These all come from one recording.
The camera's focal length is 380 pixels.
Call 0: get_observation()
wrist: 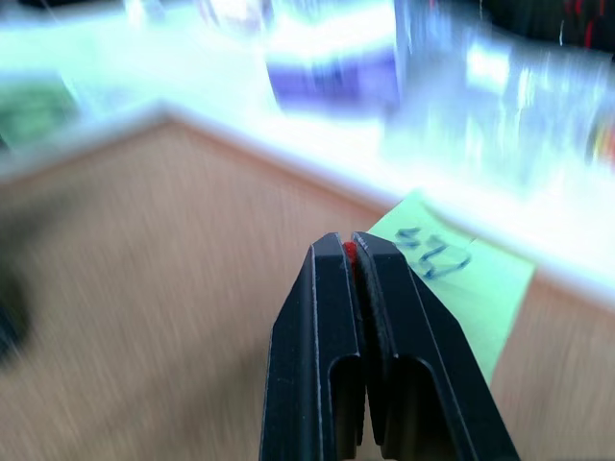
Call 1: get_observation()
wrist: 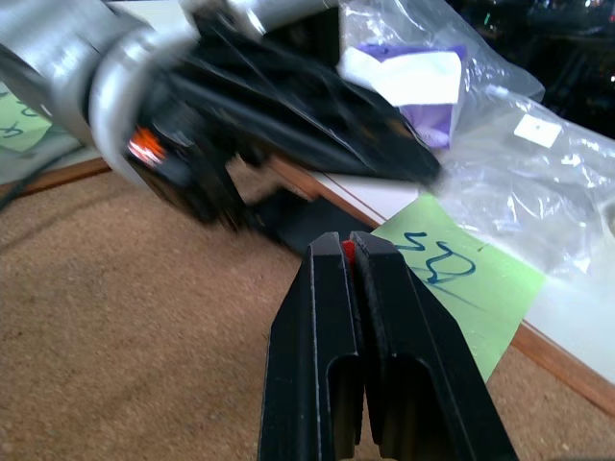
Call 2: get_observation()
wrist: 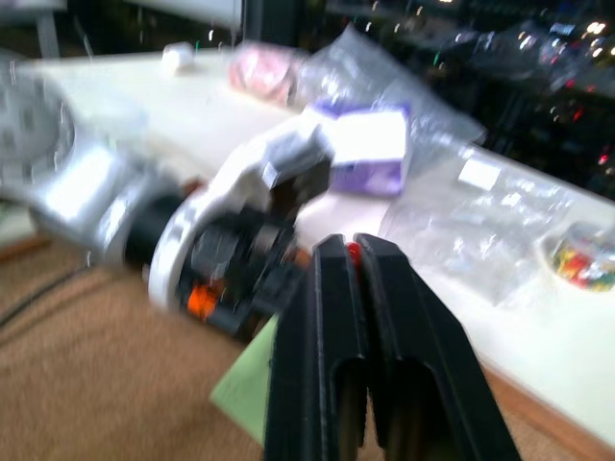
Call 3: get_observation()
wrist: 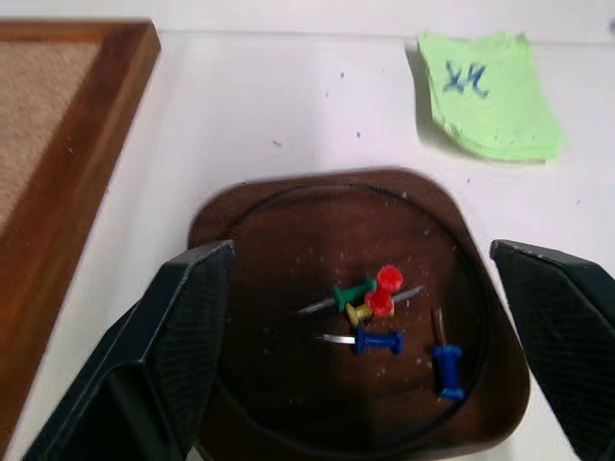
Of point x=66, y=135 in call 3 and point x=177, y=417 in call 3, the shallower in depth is point x=177, y=417 in call 3.
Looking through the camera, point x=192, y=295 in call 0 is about 195 millimetres away.
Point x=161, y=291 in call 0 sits 196 millimetres from the camera.
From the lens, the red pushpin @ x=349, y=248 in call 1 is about 87 millimetres away.
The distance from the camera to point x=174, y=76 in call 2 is 683 millimetres.
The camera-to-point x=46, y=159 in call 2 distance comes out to 170 millimetres.
